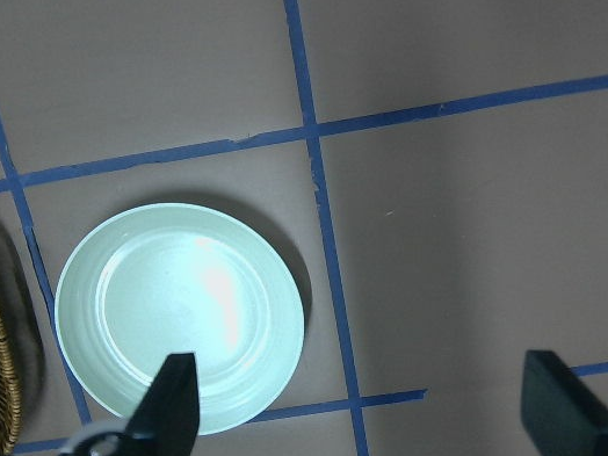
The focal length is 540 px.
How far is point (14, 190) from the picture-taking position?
436 millimetres

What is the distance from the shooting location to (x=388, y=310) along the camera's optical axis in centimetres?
44.7

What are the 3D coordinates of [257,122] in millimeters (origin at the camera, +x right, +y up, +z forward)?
(-36, 80, 414)

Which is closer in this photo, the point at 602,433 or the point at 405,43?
the point at 602,433

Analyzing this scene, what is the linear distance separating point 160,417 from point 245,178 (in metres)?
0.321

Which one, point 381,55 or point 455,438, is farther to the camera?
point 455,438

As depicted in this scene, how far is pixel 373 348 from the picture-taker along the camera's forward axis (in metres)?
0.456

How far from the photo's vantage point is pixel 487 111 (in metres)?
0.405

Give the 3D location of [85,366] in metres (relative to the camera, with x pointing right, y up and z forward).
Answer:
(-0.179, -0.113, 0.448)

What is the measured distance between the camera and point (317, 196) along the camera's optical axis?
0.426m

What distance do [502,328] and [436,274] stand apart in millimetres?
75

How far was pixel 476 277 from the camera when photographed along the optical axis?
1.434 ft

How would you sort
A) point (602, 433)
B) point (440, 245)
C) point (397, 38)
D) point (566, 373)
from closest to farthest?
point (602, 433)
point (566, 373)
point (397, 38)
point (440, 245)

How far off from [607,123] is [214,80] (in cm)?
29.7

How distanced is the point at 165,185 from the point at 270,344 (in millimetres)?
153

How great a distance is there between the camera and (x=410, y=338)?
0.452 meters

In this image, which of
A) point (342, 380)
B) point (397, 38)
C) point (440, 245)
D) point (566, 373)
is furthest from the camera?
point (342, 380)

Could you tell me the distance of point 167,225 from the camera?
0.423 metres

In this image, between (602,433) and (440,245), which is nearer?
(602,433)

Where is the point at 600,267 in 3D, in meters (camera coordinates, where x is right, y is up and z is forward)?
(0.239, -0.032, 0.430)

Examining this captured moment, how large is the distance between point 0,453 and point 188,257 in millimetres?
230

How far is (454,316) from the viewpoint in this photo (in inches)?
17.56

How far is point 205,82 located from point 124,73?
0.061 metres
